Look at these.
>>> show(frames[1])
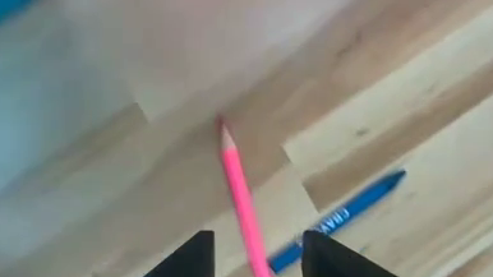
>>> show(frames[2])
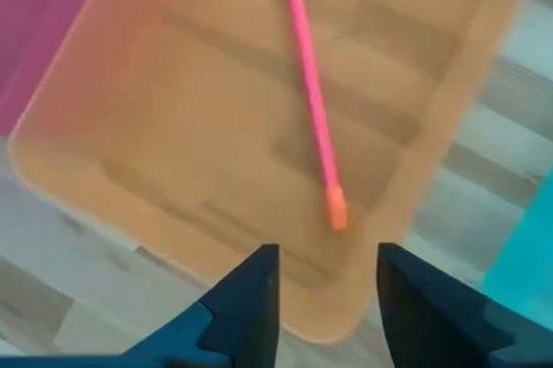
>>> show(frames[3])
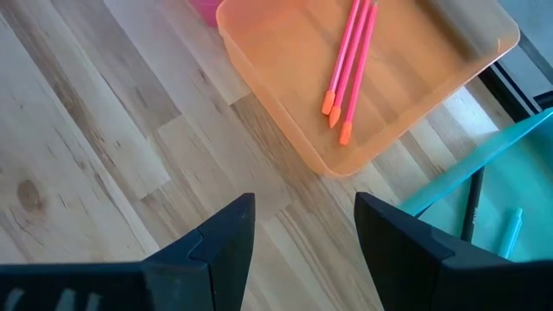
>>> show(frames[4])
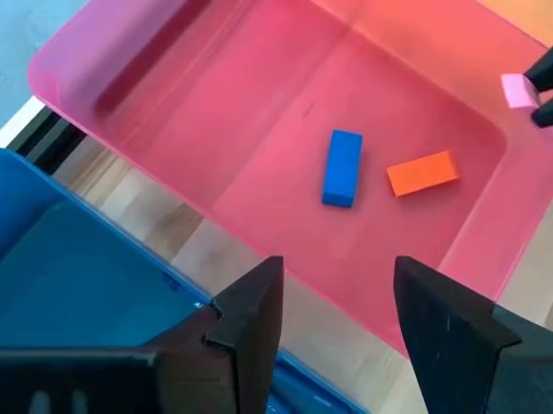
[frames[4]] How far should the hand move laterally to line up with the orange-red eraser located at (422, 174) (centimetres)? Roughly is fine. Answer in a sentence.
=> The off-center distance of the orange-red eraser located at (422, 174) from the gripper centerline is 6 cm to the right.
